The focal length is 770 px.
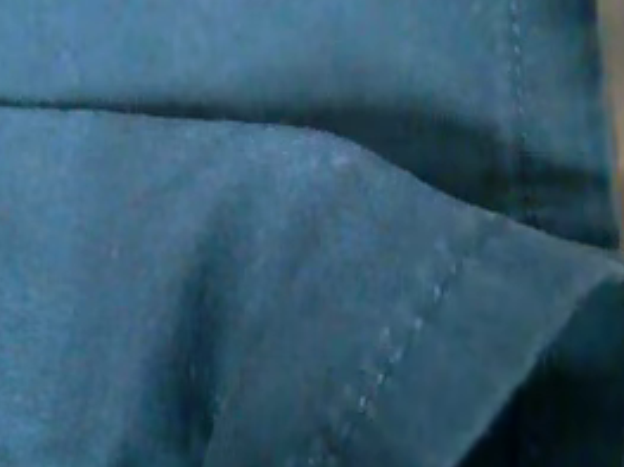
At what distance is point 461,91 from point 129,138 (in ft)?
0.167

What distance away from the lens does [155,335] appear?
0.110 meters

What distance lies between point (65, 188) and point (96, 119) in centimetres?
1.2

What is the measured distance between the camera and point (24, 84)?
0.130m

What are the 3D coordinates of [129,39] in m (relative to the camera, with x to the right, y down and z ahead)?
(-0.030, -0.032, 0.127)

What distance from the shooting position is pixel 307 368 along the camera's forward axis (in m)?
0.099

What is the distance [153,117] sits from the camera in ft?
0.400

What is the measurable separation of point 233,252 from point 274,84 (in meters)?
0.029

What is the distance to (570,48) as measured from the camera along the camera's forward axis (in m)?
0.112

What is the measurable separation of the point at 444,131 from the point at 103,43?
0.191 ft

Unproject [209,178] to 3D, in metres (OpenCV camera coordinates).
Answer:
(-0.015, -0.008, 0.115)

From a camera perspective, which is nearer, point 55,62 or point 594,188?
point 594,188

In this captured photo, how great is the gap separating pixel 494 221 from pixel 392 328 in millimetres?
20

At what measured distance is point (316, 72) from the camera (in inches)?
4.73

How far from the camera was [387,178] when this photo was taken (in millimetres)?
109

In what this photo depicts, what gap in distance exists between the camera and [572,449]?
0.099m

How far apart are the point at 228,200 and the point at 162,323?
2.0 cm

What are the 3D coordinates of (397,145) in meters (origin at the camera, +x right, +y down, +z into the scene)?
(0.012, -0.013, 0.116)

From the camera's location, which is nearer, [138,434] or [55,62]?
[138,434]

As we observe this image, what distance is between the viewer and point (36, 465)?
10.8 cm

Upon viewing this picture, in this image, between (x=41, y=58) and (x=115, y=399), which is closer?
(x=115, y=399)
